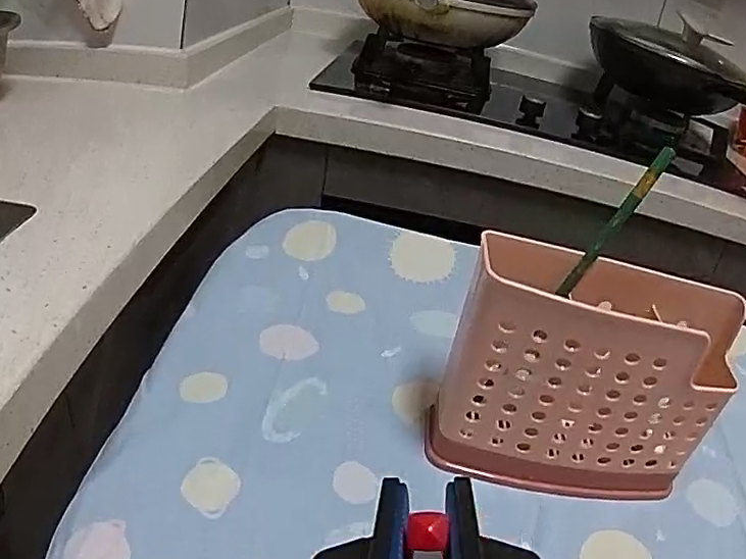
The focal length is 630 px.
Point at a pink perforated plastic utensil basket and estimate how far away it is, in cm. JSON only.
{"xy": [580, 399], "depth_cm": 36.7}
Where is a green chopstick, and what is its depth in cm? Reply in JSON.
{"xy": [642, 187], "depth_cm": 36.4}
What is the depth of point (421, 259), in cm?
60.5
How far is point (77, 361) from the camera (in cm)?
36.8
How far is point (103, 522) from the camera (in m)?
0.304
